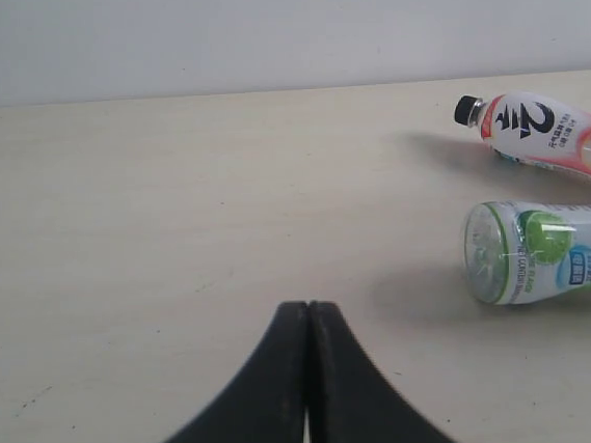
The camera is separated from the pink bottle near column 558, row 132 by 18.0in.
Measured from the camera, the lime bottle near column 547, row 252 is 12.3in away.
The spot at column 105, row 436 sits 11.3in from the camera.
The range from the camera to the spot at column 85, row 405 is 12.0in.
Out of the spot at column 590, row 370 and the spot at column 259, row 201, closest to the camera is the spot at column 590, row 370.
